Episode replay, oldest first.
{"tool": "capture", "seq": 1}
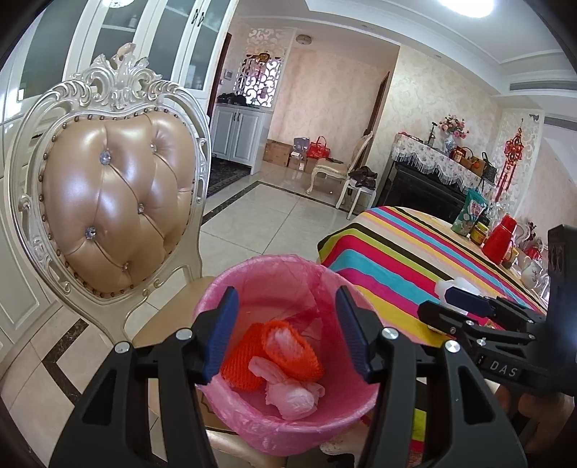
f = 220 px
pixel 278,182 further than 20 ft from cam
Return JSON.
{"value": false}
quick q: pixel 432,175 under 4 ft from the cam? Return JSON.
{"value": false}
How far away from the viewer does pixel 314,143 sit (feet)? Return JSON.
{"value_ft": 12.8}
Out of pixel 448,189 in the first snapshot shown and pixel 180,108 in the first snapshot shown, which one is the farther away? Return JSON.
{"value": "pixel 448,189 in the first snapshot shown"}
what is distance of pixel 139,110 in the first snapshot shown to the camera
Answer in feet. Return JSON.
{"value_ft": 1.1}
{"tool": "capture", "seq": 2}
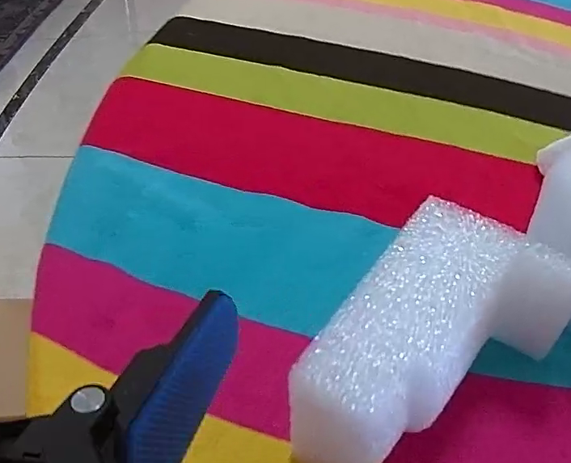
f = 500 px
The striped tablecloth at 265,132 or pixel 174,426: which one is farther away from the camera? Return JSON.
{"value": "striped tablecloth at 265,132"}
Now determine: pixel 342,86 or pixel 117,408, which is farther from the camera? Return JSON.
{"value": "pixel 342,86"}
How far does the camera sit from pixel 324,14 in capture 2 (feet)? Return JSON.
{"value_ft": 1.2}
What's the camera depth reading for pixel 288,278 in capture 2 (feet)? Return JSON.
{"value_ft": 0.7}
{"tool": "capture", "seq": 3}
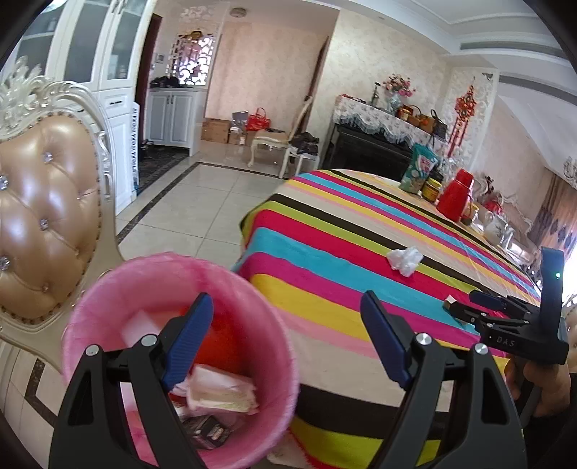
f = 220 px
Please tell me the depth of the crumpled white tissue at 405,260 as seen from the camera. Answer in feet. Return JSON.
{"value_ft": 1.3}
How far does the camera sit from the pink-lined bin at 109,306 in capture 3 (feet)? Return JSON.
{"value_ft": 0.6}
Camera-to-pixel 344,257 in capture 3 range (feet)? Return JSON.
{"value_ft": 1.3}
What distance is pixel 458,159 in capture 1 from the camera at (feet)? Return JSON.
{"value_ft": 6.7}
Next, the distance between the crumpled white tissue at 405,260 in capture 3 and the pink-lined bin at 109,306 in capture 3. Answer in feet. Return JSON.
{"value_ft": 1.6}
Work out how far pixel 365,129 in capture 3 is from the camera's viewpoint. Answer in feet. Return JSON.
{"value_ft": 7.3}
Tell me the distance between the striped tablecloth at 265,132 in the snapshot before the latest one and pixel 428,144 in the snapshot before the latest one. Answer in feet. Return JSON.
{"value_ft": 0.3}
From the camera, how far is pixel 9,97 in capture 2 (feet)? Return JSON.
{"value_ft": 5.6}
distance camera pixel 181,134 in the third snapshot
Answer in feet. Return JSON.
{"value_ft": 8.6}
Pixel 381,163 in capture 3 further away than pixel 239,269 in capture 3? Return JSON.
{"value": true}
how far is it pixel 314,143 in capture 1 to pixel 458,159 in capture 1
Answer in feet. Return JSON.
{"value_ft": 8.6}
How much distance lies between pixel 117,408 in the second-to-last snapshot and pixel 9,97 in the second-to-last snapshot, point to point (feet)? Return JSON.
{"value_ft": 6.6}
